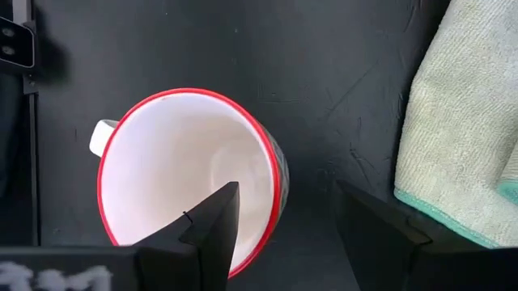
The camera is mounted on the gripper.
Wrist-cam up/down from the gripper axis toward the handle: up
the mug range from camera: 16.8 cm
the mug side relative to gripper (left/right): left
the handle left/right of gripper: left
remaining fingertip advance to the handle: 3.4 cm
